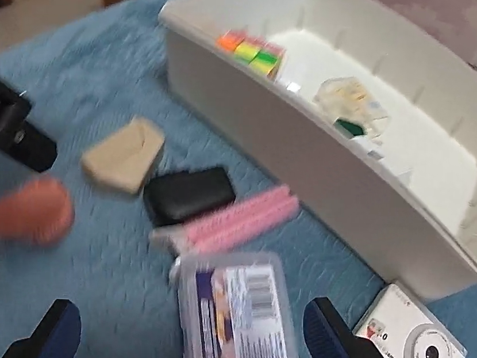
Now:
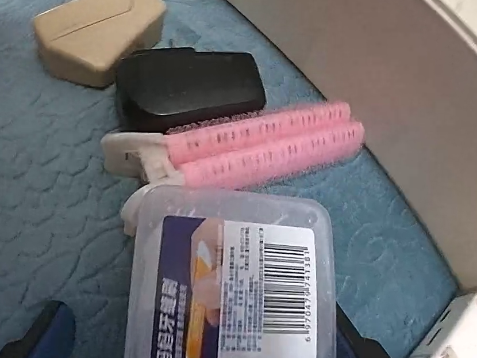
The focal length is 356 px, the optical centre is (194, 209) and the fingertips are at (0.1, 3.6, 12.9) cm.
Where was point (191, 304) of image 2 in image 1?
[216, 311]
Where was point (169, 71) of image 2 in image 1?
[177, 188]
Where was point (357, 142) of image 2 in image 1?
[296, 207]
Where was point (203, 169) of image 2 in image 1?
[208, 242]
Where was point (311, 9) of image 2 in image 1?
[257, 127]
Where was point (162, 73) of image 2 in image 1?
[173, 189]
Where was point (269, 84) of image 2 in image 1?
[237, 179]
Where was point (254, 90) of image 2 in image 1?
[228, 190]
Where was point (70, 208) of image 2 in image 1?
[133, 274]
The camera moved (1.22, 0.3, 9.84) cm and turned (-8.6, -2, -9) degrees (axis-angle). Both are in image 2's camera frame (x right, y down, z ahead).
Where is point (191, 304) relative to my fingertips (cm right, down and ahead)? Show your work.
Same point in image 1: (216, 311)
Lens distortion: too large to triangulate
Depth by eye ≈ 8.7 cm
Right of the camera = (x - centre x) * depth / focal length = (191 - 194) * 8.7 / 356 = -0.1 cm
Down from the camera = (y - centre y) * depth / focal length = (304 - 209) * 8.7 / 356 = 2.3 cm
From the fingertips = (right, down, depth) - fingertips = (-0.1, 2.3, 8.7) - (0.1, 3.6, 12.9) = (-0.2, -1.3, -4.2) cm
Between the fingers? no
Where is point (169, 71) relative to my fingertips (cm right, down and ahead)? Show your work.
Same point in image 1: (177, 188)
Lens distortion: too large to triangulate
Depth by eye ≈ 12.9 cm
Right of the camera ≈ -1.0 cm
Down from the camera ≈ -5.3 cm
From the fingertips = (right, down, depth) - fingertips = (-1.0, -5.3, 12.9) - (0.1, 3.6, 12.9) = (-1.1, -8.9, 0.0) cm
Between the fingers? no
